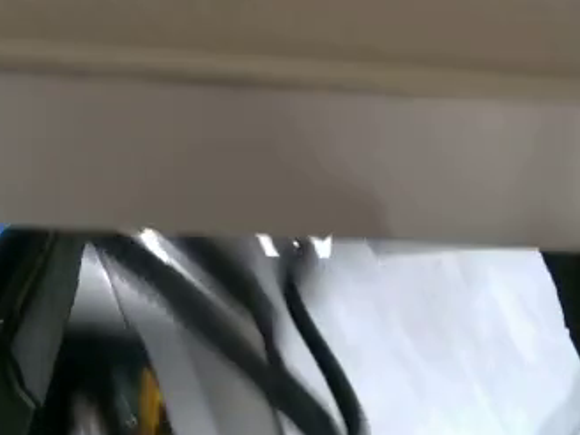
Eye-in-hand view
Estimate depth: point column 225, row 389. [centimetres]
42.4 centimetres
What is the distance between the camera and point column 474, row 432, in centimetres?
75.1 centimetres
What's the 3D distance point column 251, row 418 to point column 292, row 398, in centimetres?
3.4 centimetres
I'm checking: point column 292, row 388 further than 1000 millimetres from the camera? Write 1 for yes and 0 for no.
0
